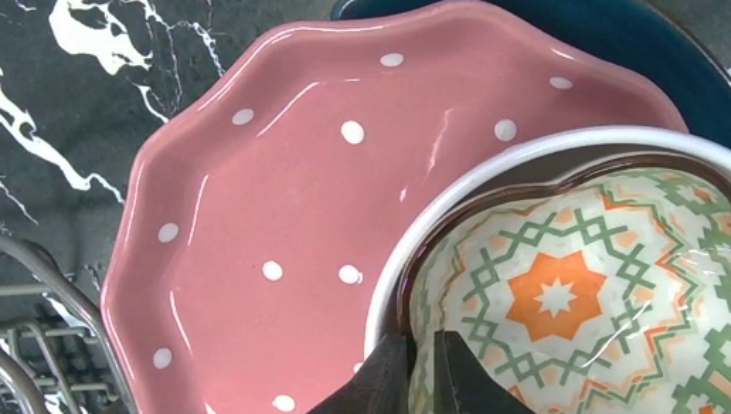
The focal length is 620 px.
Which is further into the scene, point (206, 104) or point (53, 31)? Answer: point (53, 31)
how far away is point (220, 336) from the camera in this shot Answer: 20.6 centimetres
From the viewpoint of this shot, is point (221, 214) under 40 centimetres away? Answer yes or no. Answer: yes
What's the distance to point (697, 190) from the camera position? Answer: 14.9 centimetres
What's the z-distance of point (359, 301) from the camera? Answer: 19.8 centimetres
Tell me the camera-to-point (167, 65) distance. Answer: 23.6 centimetres
